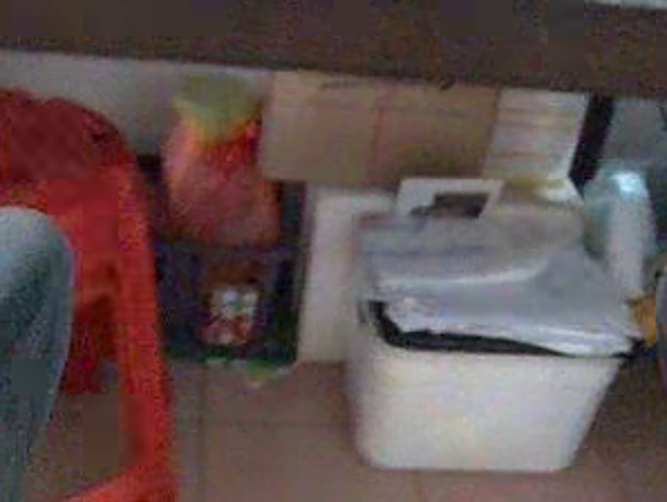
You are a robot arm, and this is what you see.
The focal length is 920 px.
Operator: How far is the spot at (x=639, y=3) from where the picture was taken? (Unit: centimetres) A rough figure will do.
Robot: 61
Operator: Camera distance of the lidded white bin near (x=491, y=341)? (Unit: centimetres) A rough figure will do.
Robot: 106
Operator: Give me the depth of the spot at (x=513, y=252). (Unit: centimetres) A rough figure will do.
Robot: 115
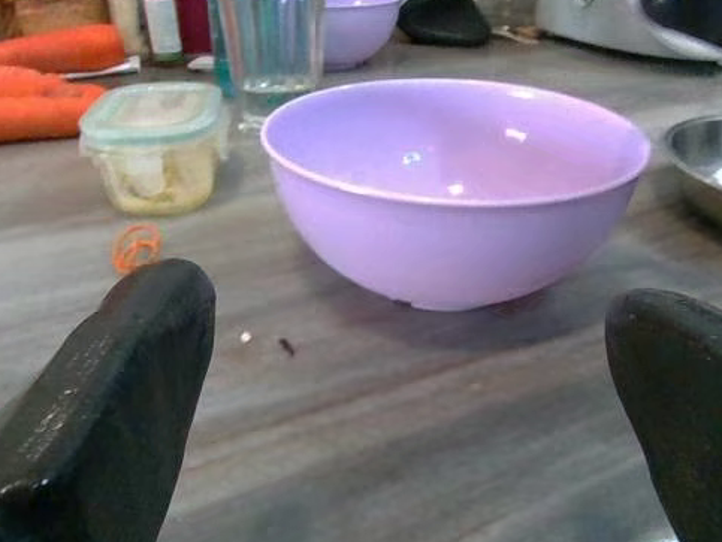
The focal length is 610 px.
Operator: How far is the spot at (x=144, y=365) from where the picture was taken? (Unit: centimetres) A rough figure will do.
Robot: 7
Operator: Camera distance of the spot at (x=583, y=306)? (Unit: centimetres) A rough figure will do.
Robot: 22
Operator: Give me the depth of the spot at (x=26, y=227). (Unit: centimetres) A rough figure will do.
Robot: 29
